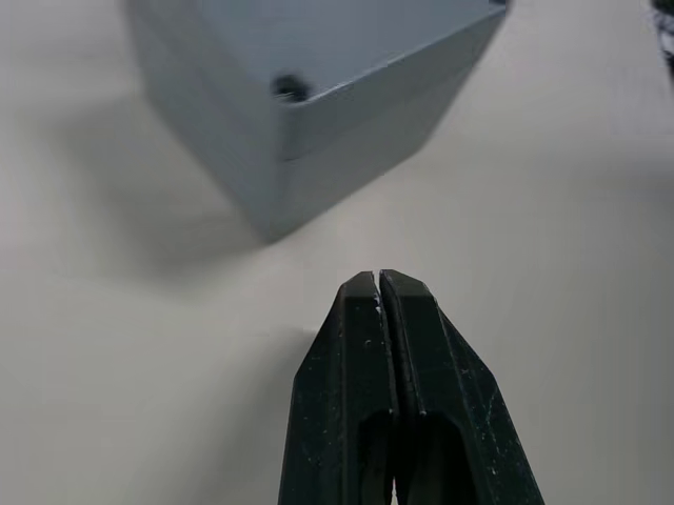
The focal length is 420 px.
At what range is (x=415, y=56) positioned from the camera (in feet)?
0.312

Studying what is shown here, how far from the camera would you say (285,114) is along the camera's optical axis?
0.267 feet

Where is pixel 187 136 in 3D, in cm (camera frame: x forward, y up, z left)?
(13.5, 3.8, 4.9)

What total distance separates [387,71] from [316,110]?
0.020 meters

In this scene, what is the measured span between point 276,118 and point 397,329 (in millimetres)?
48

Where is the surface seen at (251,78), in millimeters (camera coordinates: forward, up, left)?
(82, 35, 17)

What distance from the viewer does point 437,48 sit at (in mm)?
99

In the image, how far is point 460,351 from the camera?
6.6 centimetres

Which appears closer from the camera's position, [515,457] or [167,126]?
[515,457]

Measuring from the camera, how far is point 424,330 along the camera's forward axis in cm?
6.8

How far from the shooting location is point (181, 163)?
139 millimetres

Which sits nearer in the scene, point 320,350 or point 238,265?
point 320,350

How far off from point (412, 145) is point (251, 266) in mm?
72

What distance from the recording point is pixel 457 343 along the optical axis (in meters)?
0.068

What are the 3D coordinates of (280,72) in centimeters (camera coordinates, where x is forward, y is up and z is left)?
(8.3, 3.6, 1.1)

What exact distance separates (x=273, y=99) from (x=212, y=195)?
63mm

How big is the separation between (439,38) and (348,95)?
0.030 metres

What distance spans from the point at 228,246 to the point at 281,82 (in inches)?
2.41

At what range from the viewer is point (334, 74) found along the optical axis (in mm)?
86

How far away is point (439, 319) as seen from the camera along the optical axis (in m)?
0.070
